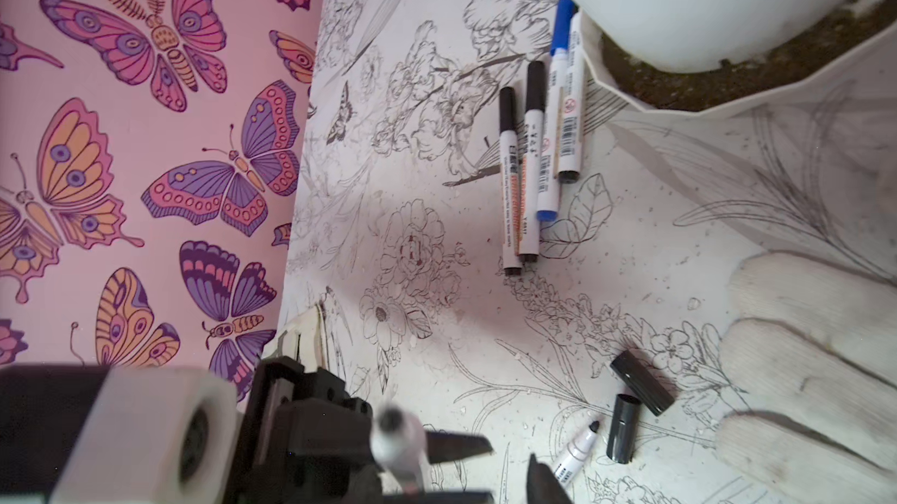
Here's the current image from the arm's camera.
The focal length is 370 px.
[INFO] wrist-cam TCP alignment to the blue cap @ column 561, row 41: Right by 78 mm; up by 110 mm
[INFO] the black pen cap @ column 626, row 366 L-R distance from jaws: Right by 101 mm
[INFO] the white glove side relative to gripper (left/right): Right
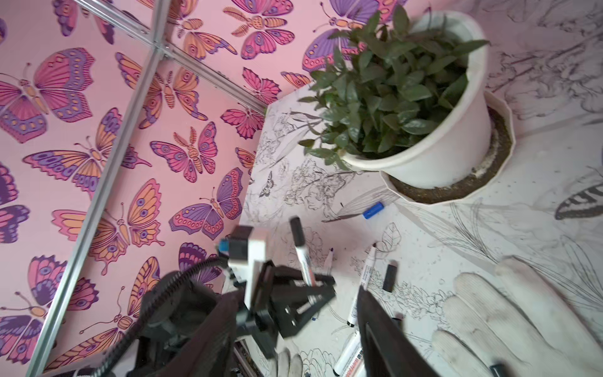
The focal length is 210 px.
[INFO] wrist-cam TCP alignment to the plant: Right by 85 mm; up by 65 mm
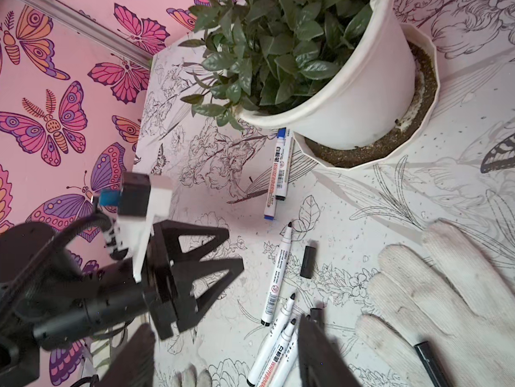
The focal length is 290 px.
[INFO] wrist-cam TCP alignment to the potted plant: Right by 67 mm; up by 61 mm
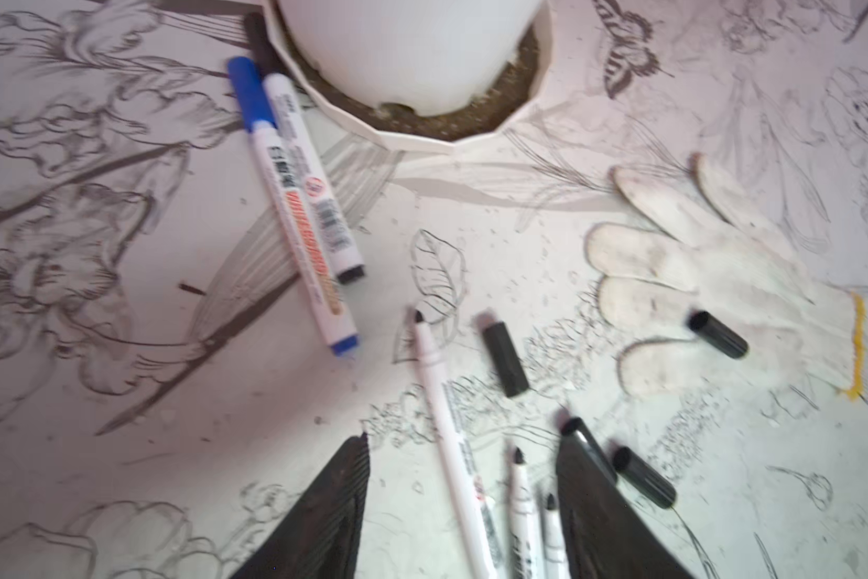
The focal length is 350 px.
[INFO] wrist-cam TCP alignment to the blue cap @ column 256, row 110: Left by 96 mm; up by 70 mm
